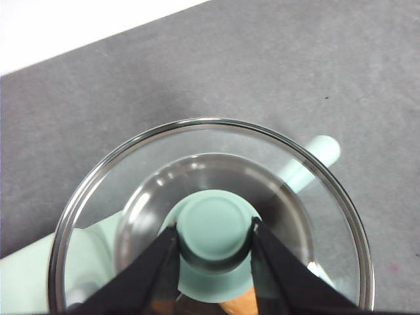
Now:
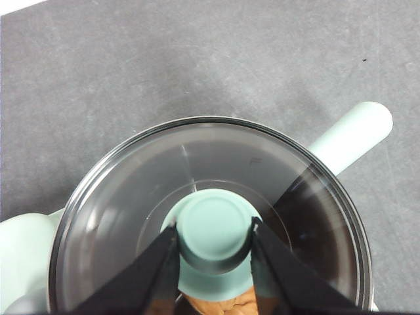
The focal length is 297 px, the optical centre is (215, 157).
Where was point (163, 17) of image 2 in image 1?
[162, 66]
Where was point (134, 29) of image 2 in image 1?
[139, 76]
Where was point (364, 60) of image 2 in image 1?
[326, 97]
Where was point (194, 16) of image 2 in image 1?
[188, 65]
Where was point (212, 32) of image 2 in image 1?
[203, 78]
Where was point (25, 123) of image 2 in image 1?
[50, 156]
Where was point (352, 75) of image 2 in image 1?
[317, 110]
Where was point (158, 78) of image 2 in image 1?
[160, 116]
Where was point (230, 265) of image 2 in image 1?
moved
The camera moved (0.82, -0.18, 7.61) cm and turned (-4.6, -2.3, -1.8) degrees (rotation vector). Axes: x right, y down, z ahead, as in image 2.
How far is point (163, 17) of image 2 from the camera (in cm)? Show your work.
In image 1: (162, 66)
Lens distortion: small
Without the rotation = (162, 66) rotated by (4.6, 2.3, 1.8) degrees = (176, 38)
Shift in y = 38 - 17 = 21 px
Pixels from centre = 38 - 157 = -119 px
Depth = (focal length × move down - pixels from centre × move ahead) / shift = (297 × (-0.18) - (-119) × 7.61) / 21 = (-53.46 - (-905.59)) / 21 = 852.13 / 21 = 40.6 cm
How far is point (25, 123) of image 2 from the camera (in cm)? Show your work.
In image 1: (50, 156)
Lens distortion: small
Without the rotation = (50, 156) rotated by (4.6, 2.3, 1.8) degrees = (65, 127)
Shift in x = 65 - 25 = 40 px
Pixels from centre = 65 - 215 = -150 px
Depth = (focal length × move right - pixels from centre × move ahead) / shift = (297 × 0.82 - (-150) × 7.61) / 40 = (243.54 - (-1141.5)) / 40 = 1385.04 / 40 = 34.6 cm
